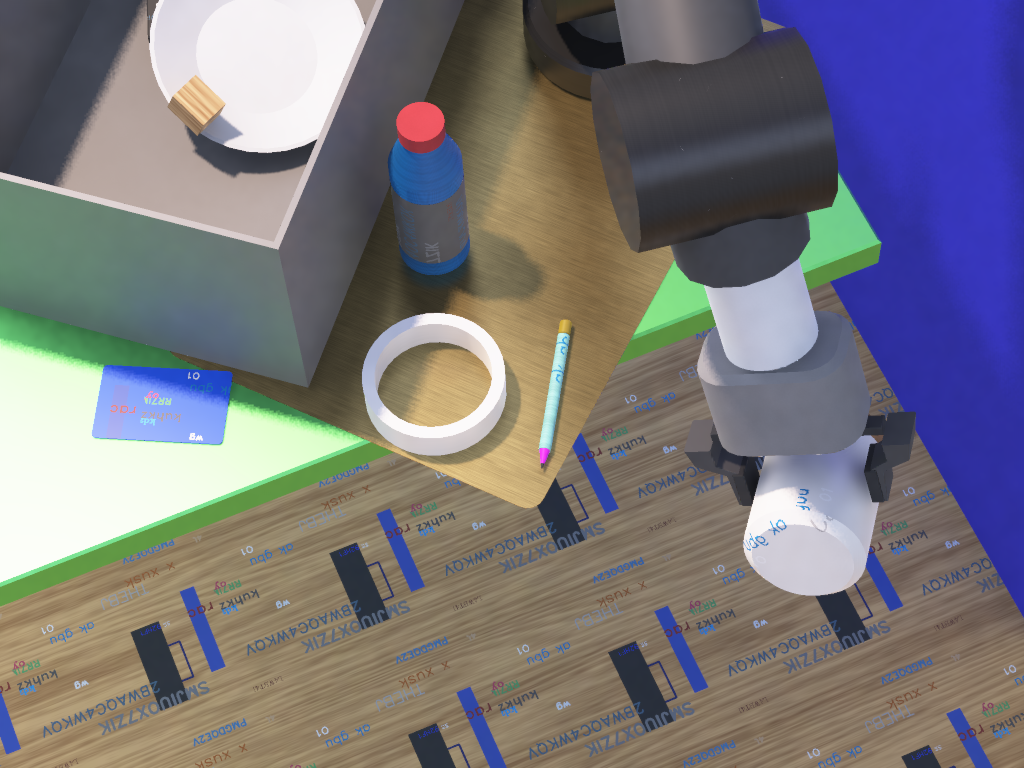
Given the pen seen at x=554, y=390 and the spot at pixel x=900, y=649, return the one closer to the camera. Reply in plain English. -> Between the pen seen at x=554, y=390 and the spot at pixel x=900, y=649, the lens is nearest to the pen seen at x=554, y=390.
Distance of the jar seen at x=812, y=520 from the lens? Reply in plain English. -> From the lens, the jar seen at x=812, y=520 is about 4.7ft away.
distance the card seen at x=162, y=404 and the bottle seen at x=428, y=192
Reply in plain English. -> Taking depth into account, the card seen at x=162, y=404 and the bottle seen at x=428, y=192 are 0.7ft apart.
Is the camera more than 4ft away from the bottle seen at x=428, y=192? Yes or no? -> Yes
